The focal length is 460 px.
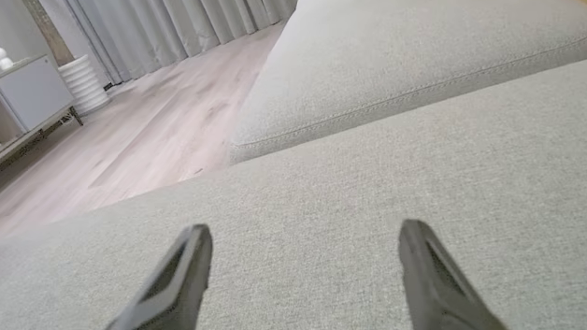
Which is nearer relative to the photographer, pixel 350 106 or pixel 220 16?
pixel 350 106

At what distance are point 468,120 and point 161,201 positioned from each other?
30.4 cm

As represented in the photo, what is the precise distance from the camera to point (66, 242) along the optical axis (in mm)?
473

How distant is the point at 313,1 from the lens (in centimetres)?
144.3

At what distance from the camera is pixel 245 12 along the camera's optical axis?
377.5 cm

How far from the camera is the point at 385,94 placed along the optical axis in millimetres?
617

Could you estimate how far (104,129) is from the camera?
9.012 feet

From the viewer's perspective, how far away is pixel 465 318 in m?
0.076

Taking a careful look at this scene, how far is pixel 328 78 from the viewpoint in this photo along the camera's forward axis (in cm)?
69.2

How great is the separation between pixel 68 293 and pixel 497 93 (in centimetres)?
39.7

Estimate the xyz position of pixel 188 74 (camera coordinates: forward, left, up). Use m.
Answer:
(3.298, 0.735, 0.629)

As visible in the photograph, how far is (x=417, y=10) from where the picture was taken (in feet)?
2.654

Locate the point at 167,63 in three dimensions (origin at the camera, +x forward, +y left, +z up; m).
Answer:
(4.022, 1.070, 0.861)

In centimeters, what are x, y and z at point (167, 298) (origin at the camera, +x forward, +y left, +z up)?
(8.1, 2.2, -2.4)

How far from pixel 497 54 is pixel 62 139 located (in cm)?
294.4

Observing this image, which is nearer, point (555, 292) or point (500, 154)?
point (555, 292)

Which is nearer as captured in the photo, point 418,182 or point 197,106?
point 418,182

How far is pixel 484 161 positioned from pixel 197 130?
181.9 centimetres

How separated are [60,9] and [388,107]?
3937 millimetres

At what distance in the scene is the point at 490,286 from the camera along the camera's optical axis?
0.699 ft

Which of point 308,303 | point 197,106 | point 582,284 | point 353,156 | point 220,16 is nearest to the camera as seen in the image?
point 582,284

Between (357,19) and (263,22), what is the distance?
303.1 centimetres

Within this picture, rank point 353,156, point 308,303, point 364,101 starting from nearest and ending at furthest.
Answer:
1. point 308,303
2. point 353,156
3. point 364,101
